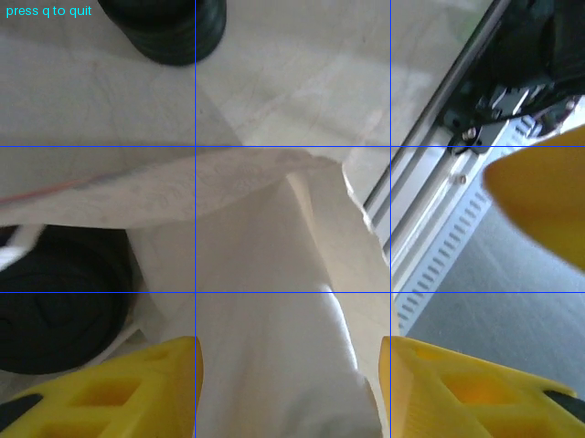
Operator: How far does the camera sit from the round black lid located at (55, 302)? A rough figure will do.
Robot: 0.20 m
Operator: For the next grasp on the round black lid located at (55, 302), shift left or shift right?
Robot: Left
